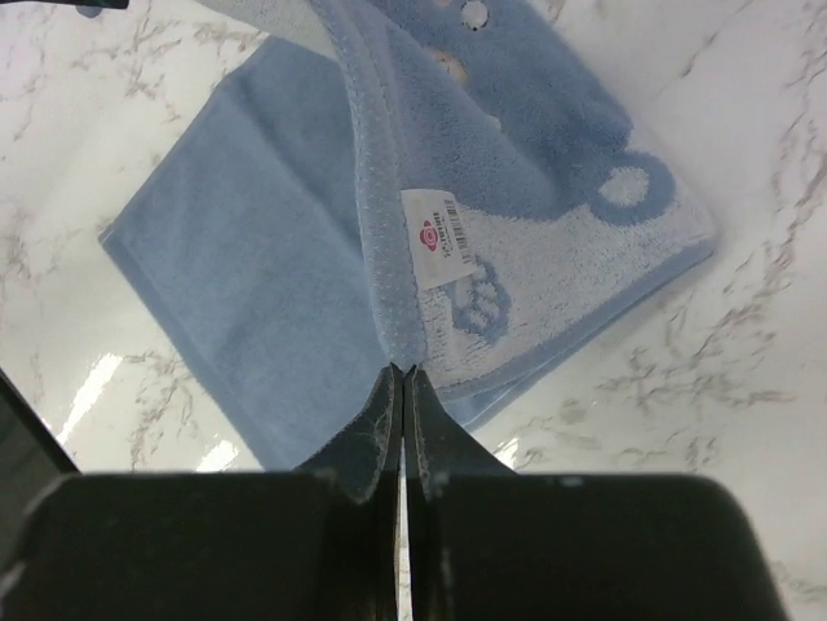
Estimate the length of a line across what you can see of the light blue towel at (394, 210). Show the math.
True size ≈ 28.4 cm
Edge pixels: (187, 360), (587, 72)
Size in the image = √((587 − 187)² + (360 − 72)²) = 493 px
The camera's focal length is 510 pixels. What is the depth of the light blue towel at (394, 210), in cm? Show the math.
Depth = focal length × true size ÷ size in the image = 510 × 28.4 ÷ 493 = 29.4 cm
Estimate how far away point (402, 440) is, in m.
0.096
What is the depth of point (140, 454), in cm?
34.2
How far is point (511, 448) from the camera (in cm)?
26.8
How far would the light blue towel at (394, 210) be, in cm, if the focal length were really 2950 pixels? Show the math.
Depth = focal length × true size ÷ size in the image = 2950 × 28.4 ÷ 493 = 169.9 cm
